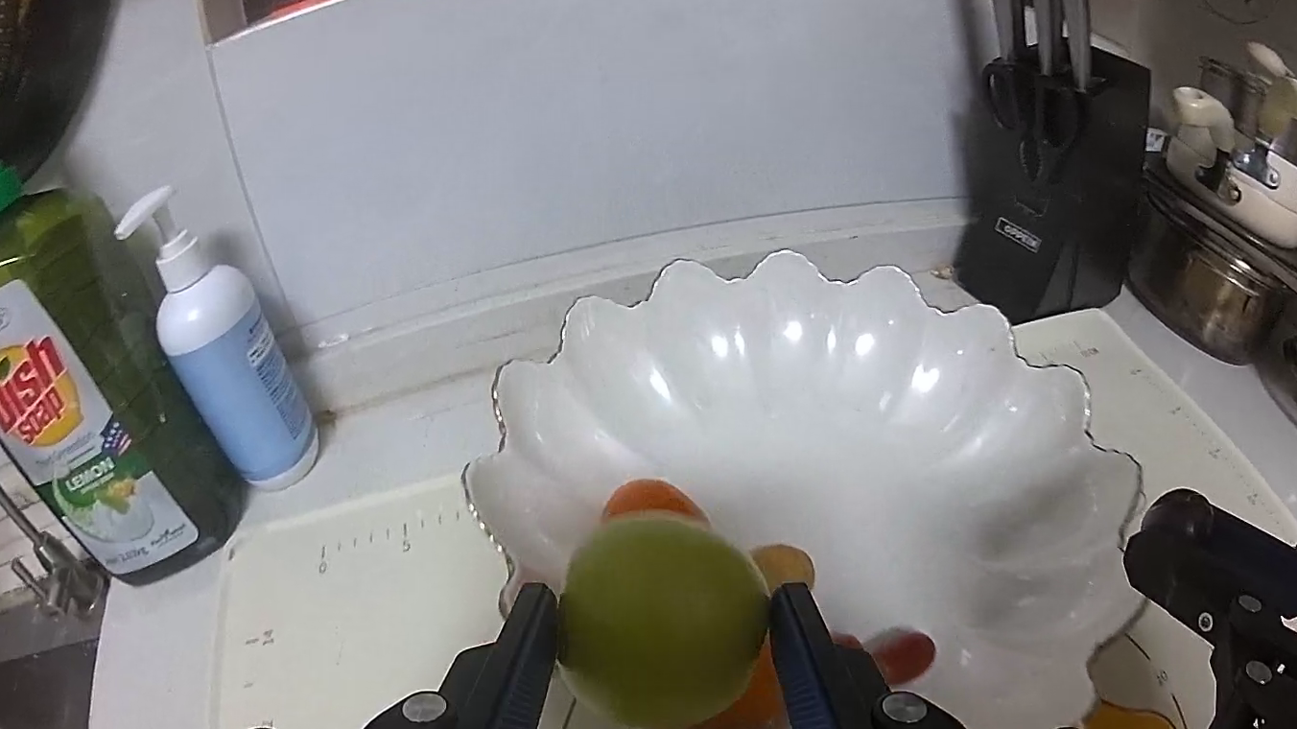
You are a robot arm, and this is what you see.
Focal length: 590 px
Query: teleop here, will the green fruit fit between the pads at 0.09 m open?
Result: yep
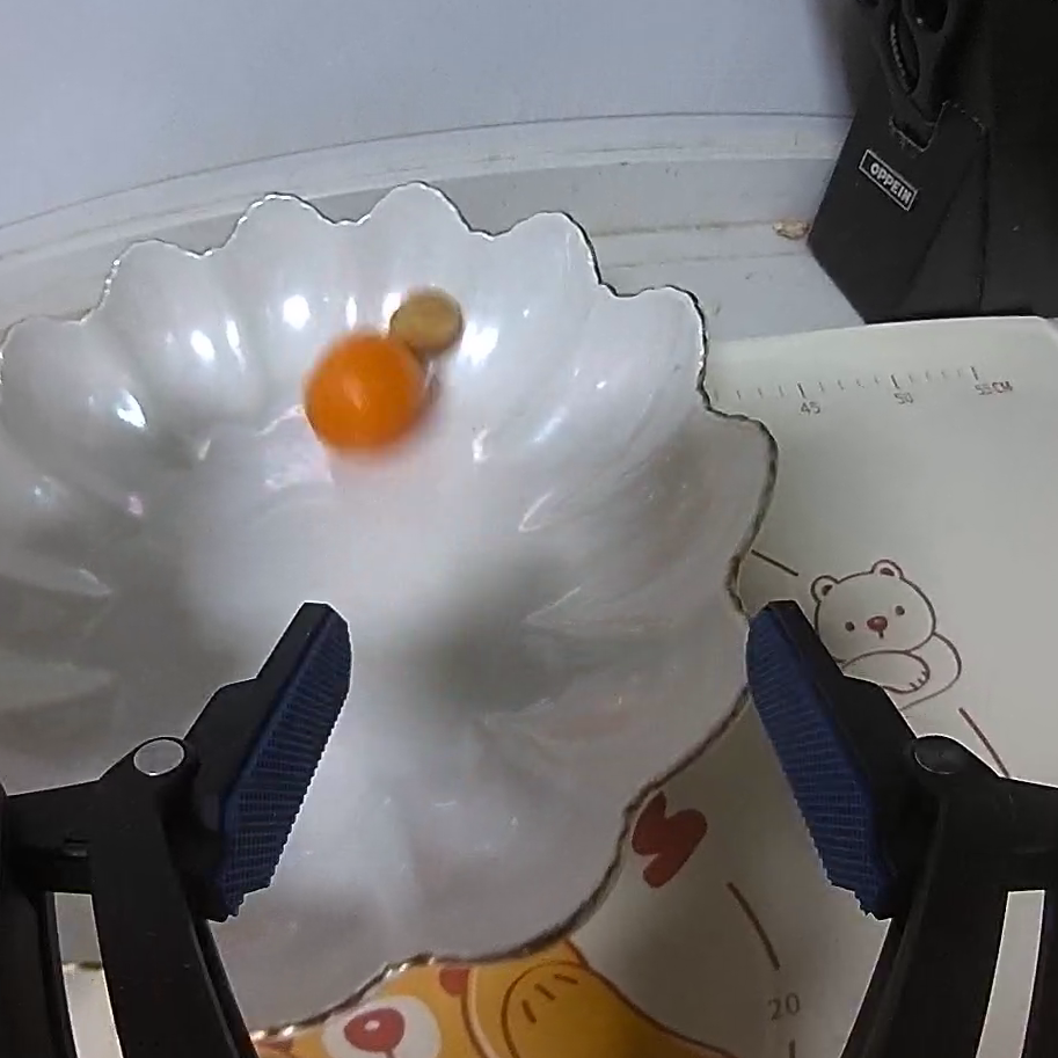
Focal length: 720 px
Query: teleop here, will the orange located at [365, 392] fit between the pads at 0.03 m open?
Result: nope
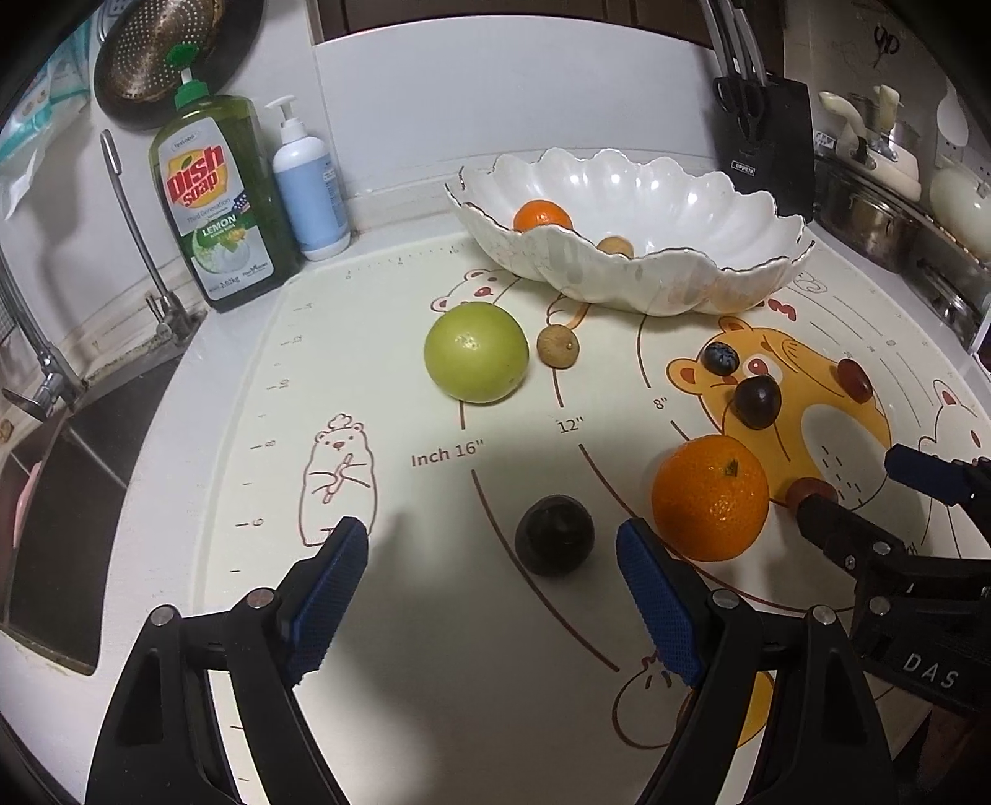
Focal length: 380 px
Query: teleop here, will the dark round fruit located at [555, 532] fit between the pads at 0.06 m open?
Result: yep
